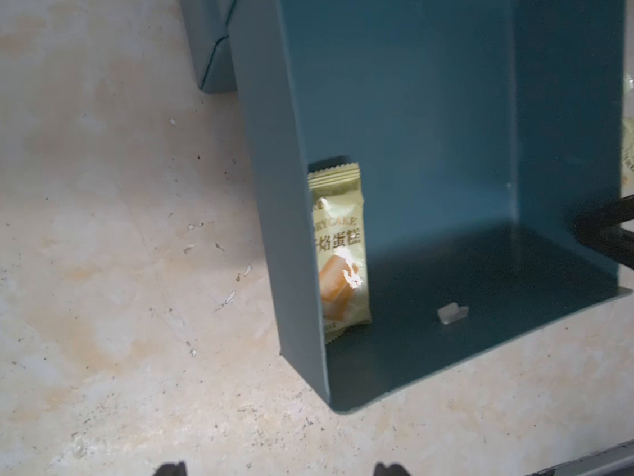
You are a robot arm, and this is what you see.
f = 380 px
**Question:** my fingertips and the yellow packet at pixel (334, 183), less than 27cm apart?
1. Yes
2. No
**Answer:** 1

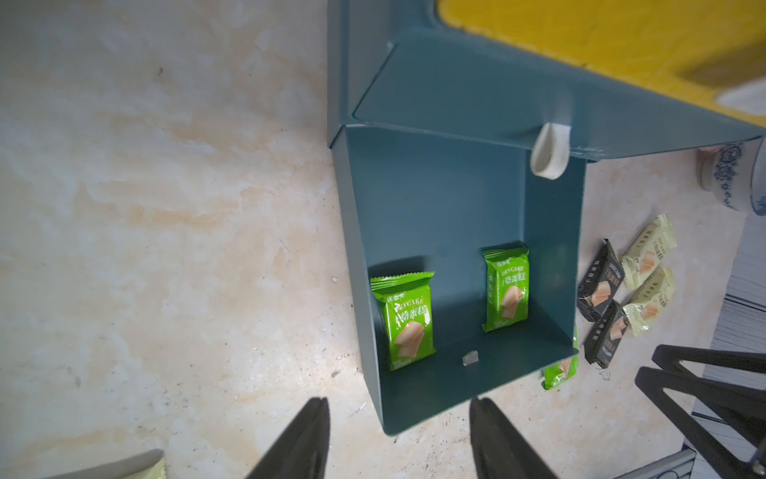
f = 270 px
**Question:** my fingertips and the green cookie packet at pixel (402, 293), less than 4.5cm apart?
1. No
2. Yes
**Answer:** 1

